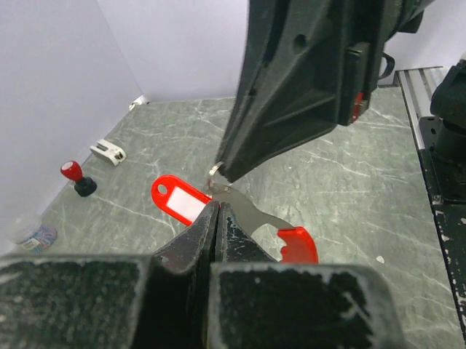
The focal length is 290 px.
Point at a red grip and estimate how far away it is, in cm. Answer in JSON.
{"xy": [70, 169], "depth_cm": 56.1}
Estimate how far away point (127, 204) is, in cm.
55.8
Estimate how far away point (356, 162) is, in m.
0.50
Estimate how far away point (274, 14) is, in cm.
14.2
